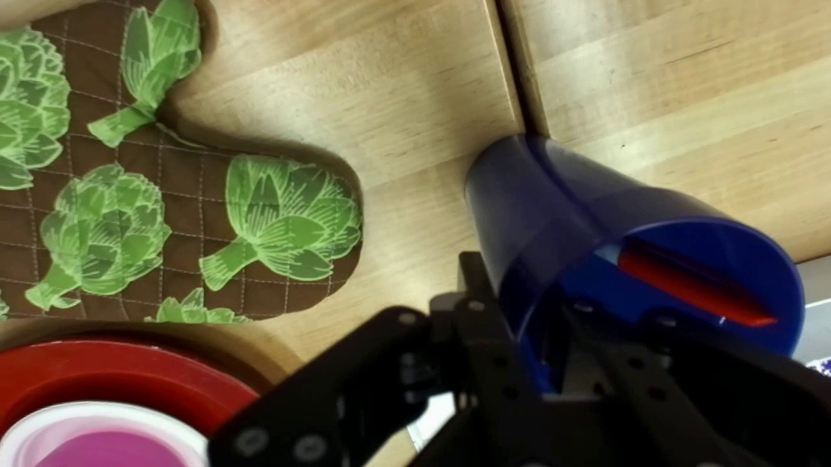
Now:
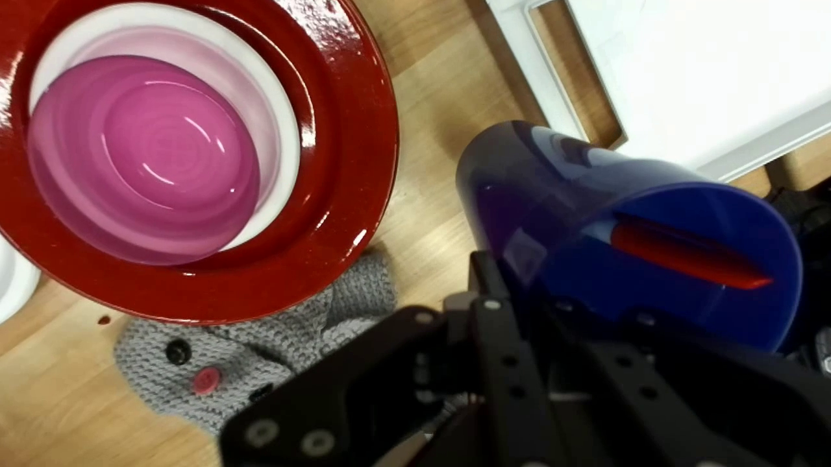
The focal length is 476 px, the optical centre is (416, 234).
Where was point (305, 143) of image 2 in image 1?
out of view
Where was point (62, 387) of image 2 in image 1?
out of view
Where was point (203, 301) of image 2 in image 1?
out of view
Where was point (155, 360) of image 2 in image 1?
out of view
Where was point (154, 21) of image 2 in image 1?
[126, 415]
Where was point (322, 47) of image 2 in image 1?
hidden
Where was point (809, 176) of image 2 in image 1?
out of view
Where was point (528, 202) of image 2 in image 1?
moved
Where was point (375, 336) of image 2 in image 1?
on the gripper
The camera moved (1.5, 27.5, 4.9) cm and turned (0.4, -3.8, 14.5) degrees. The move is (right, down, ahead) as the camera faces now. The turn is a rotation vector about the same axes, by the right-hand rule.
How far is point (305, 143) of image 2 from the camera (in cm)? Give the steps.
In image 1: out of view, so can't triangulate
Estimated depth ≈ 30.8 cm
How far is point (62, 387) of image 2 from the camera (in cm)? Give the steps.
In image 1: out of view, so can't triangulate
Estimated depth ≈ 36.6 cm
